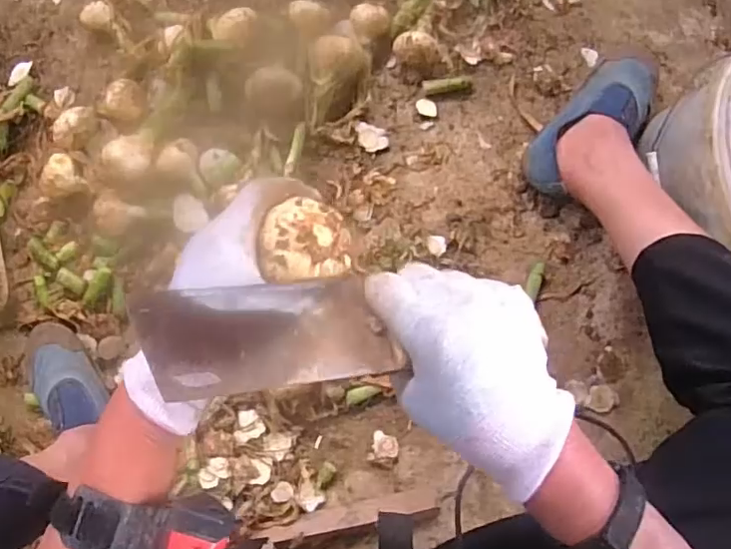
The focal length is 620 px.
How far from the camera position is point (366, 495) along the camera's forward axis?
0.676 m

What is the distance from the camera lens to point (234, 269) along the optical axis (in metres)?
0.318

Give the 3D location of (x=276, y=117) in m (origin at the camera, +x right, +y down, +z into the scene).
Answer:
(-0.094, -0.179, 0.678)

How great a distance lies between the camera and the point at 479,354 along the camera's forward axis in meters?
0.292

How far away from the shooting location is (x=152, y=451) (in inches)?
11.94

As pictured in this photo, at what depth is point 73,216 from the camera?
2.232 feet

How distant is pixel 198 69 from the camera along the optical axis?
0.669m

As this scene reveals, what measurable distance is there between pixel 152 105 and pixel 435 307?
0.513m

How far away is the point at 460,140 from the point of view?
2.322 ft

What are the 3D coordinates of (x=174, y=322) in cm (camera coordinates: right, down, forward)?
(-8.6, 2.1, 26.8)

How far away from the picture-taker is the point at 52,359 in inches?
24.87

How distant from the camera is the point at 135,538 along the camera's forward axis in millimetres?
293

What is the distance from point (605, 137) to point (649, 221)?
0.108 meters

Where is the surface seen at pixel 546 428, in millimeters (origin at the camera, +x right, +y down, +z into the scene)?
(96, 74, 301)
